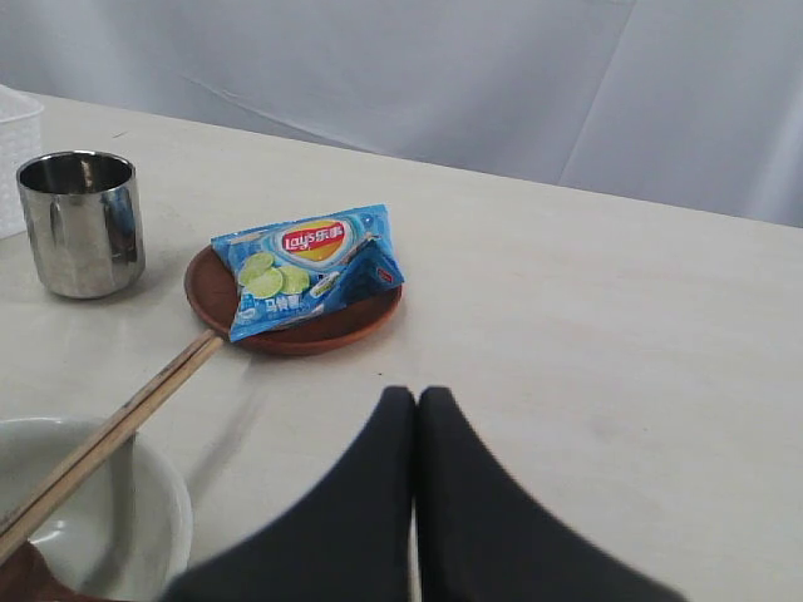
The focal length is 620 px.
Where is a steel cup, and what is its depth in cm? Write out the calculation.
Position in the image: (82, 222)
Edges: (72, 152), (94, 299)
Size in pixels = √((94 - 72)² + (299 - 152)²) = 149 px
Actual size ≈ 9.9 cm
Depth = focal length × actual size / size in pixels = 620 × 9.9 / 149 = 41.2 cm
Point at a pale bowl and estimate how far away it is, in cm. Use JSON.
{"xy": [88, 528], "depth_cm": 26.9}
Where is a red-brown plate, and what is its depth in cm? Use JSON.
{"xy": [308, 329], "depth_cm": 40.9}
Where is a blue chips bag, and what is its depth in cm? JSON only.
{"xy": [308, 266], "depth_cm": 39.6}
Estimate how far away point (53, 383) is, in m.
0.351
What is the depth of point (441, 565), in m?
0.065
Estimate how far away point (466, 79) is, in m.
0.888
